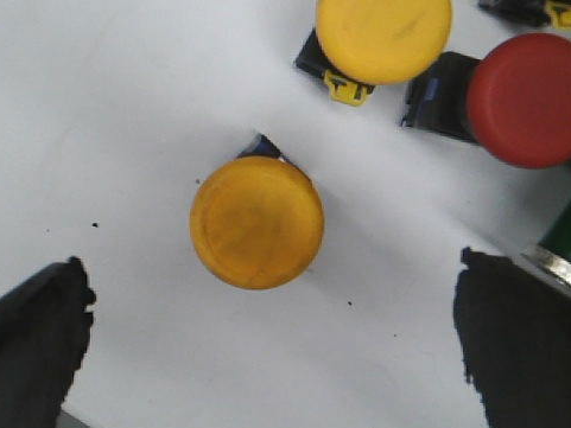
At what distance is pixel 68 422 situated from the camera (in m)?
0.253

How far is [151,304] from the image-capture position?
0.801ft

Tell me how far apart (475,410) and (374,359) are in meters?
0.049

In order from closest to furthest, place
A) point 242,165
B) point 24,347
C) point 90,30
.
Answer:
point 24,347
point 242,165
point 90,30

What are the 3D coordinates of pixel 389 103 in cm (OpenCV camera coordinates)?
(4.3, -4.5, 23.7)

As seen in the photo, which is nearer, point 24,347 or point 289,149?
point 24,347

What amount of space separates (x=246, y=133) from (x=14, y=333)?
15.9cm

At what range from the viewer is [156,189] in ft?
0.775

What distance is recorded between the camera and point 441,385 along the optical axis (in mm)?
258

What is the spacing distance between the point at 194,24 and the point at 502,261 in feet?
0.531

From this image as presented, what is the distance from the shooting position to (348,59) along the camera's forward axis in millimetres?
160

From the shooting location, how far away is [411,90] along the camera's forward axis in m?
0.228

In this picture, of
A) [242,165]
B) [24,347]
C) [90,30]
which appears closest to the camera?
[24,347]

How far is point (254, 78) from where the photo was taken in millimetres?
231

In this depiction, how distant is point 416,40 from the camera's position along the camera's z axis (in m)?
0.159

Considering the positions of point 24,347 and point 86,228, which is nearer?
point 24,347

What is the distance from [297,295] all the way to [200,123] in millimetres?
82

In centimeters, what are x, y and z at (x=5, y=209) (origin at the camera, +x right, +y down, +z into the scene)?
(-11.3, -0.2, 23.4)

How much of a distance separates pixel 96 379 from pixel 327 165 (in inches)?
5.14

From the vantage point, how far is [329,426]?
25.8 cm

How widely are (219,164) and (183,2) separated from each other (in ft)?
0.216

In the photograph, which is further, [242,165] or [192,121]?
[192,121]

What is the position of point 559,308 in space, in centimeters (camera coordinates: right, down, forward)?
(4.1, 1.4, 9.1)
